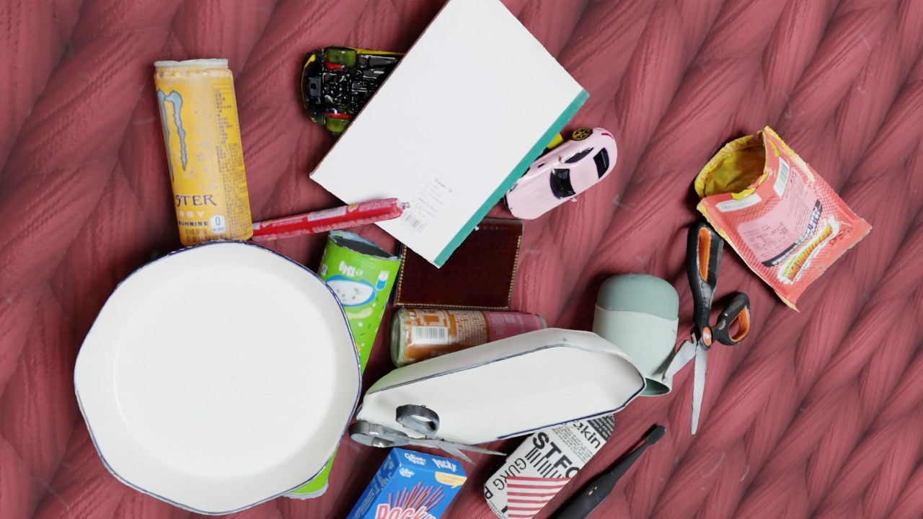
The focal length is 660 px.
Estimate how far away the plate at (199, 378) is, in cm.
51.8
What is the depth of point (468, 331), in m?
0.613
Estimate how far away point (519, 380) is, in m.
0.591
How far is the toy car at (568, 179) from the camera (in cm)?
63.0
